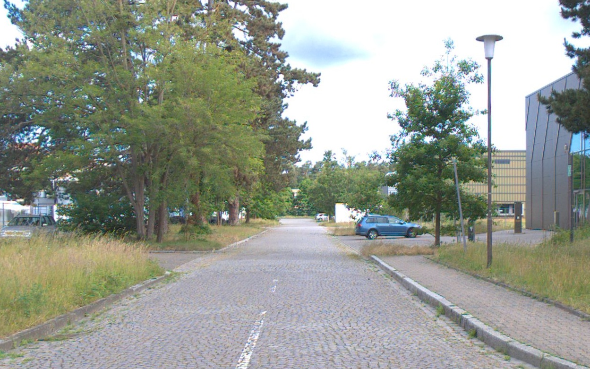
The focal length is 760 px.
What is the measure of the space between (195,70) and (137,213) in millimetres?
7698

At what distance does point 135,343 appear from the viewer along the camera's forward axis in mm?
9517

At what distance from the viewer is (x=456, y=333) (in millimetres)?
10533

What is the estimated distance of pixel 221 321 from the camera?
36.5 feet

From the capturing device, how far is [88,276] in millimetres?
14568

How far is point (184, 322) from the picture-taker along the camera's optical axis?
11224 millimetres

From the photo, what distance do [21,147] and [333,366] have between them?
39.6 metres

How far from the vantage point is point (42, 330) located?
10.7 m

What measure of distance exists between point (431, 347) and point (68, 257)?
8.78 m

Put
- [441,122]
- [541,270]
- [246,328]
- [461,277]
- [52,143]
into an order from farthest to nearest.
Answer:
[52,143] → [441,122] → [461,277] → [541,270] → [246,328]

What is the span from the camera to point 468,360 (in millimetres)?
8577

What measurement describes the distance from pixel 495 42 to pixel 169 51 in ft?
56.3

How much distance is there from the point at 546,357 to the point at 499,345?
129 cm

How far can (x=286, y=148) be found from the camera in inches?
2574

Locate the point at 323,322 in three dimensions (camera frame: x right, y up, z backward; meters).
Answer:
(0.42, -1.89, -10.90)

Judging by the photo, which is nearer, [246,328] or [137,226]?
[246,328]

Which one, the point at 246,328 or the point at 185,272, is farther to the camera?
the point at 185,272

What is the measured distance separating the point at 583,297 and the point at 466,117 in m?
18.6

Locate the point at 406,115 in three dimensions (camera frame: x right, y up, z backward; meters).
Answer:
(4.49, 2.61, -30.54)

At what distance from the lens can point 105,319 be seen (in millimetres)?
12486

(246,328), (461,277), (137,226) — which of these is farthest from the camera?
(137,226)

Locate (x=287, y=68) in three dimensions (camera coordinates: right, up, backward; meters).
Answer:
(-0.43, 6.54, -45.38)

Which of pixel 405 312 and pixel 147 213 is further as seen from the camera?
pixel 147 213
